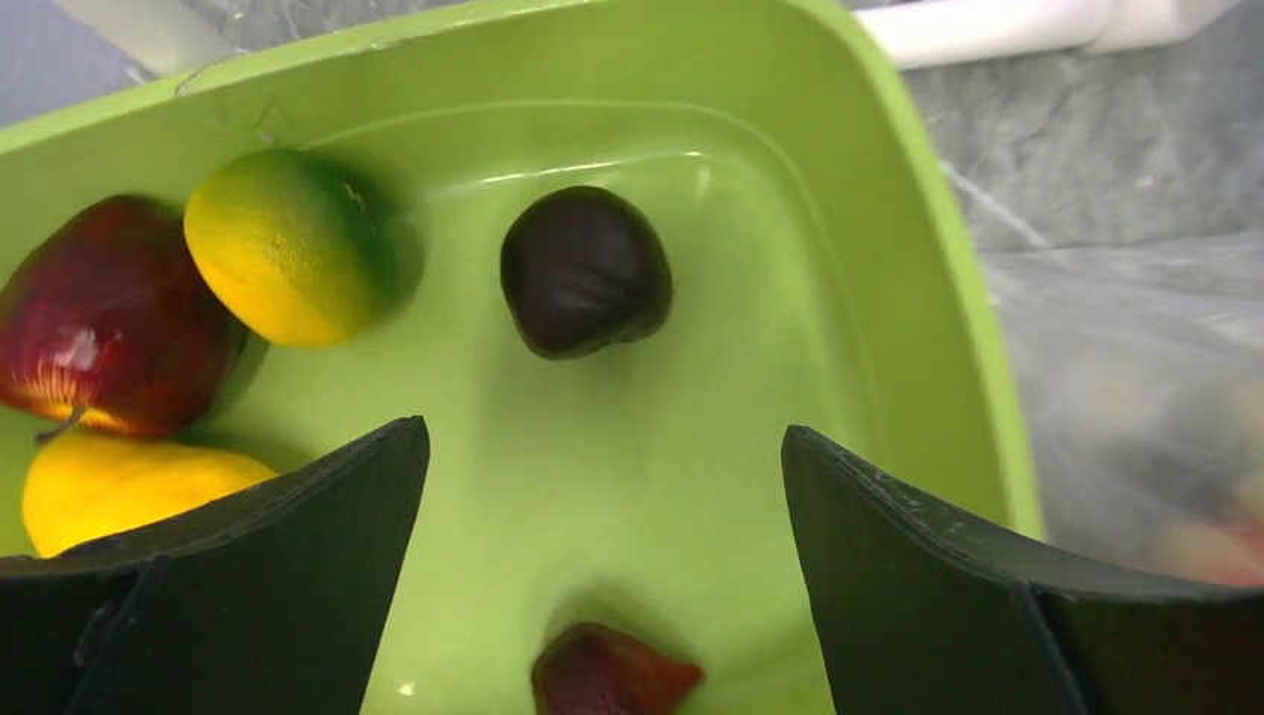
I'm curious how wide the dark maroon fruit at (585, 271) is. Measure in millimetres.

59 mm

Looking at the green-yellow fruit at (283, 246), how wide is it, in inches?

2.3 in

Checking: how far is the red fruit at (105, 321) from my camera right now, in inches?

8.6 in

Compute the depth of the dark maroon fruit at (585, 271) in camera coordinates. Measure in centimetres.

22.0 cm

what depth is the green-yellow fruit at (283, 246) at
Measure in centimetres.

21.2 cm

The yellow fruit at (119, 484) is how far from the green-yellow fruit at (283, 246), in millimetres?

108 mm

